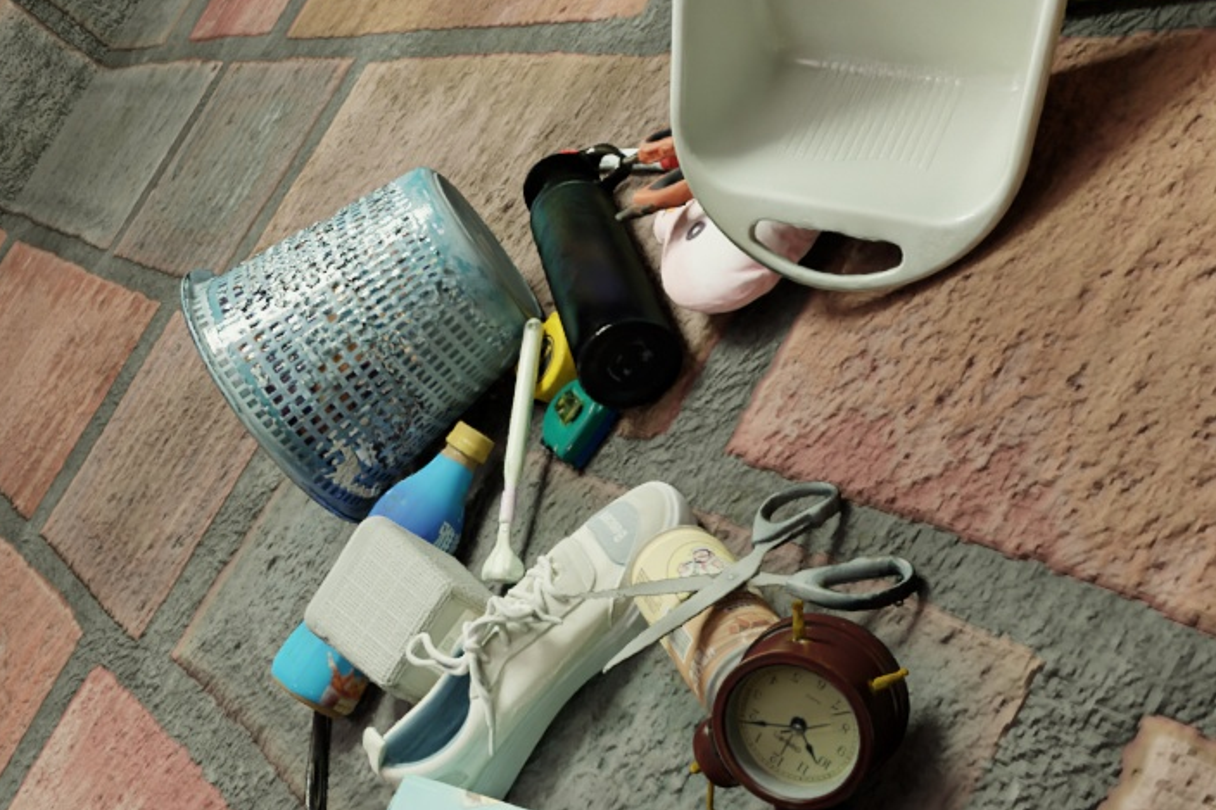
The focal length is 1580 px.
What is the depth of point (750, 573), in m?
0.791
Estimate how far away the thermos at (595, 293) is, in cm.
108.2
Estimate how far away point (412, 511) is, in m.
1.060
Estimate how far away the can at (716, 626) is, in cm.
82.5
